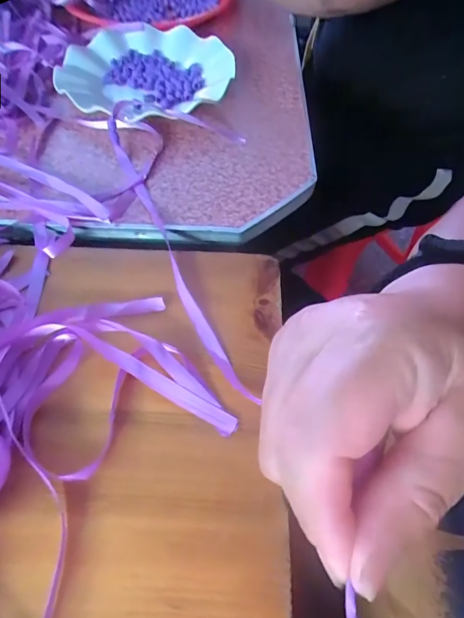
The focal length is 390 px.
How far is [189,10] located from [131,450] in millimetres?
603

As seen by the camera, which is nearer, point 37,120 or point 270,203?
point 270,203

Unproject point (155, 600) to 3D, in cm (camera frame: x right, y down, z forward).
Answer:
(-3.7, 14.1, 18.7)

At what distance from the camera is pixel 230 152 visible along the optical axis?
0.376m

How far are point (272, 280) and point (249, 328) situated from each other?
1.77 inches

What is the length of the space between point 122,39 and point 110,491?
50.1cm

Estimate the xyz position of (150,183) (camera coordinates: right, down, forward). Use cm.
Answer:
(-7.4, -11.4, 35.0)

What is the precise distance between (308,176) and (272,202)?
50mm

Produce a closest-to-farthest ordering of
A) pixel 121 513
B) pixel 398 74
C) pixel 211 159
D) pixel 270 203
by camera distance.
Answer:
pixel 121 513 → pixel 270 203 → pixel 211 159 → pixel 398 74

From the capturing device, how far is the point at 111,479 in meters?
0.215

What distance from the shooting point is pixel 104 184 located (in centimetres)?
34.9

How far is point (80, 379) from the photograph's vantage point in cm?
24.6

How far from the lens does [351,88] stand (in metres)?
0.801

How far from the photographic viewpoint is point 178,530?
0.203m

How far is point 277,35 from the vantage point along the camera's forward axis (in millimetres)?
521

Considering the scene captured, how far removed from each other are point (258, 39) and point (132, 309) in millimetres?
453

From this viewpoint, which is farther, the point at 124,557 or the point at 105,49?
the point at 105,49

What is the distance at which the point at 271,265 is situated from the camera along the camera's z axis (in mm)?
301

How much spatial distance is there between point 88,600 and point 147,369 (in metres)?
0.118

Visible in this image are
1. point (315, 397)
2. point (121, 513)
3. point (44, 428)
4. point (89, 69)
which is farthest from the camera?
point (89, 69)

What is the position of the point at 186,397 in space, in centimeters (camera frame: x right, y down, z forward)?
(-2.8, 5.4, 23.8)

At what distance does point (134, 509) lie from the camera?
0.207m

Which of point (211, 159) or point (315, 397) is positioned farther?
point (211, 159)
